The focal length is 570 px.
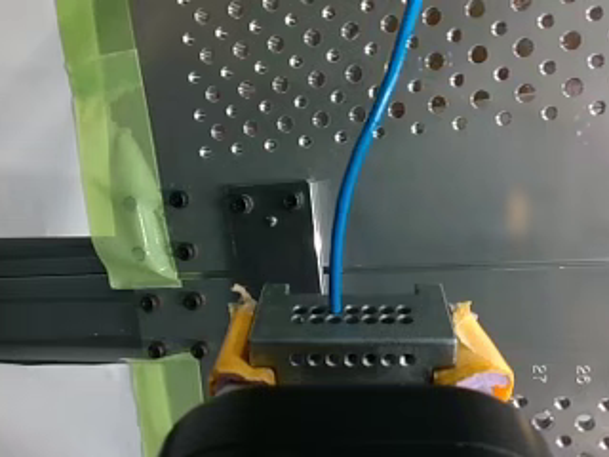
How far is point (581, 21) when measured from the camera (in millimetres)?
246

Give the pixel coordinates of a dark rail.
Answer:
(33,294)

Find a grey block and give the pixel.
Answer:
(354, 334)

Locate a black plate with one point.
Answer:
(263, 233)

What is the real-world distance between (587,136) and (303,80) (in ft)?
0.46

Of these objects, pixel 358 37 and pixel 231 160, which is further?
pixel 231 160

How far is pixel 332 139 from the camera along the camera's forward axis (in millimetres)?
296

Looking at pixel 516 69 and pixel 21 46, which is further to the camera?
pixel 21 46

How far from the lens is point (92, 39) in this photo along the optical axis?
338 mm

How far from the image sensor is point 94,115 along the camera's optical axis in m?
0.34

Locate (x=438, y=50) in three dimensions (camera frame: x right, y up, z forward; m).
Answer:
(0.063, 0.084, 0.269)

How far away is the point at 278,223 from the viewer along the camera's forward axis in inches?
12.17

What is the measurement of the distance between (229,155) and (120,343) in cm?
14.6

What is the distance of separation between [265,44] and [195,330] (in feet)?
0.55

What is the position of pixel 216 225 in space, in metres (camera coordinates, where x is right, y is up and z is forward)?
(-0.050, 0.002, 0.328)

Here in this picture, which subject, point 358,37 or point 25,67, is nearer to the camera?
point 358,37

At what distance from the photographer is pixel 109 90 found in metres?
0.34

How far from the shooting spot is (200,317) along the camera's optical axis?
0.34 m

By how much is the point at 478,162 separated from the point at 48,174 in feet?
0.84

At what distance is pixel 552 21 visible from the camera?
252mm
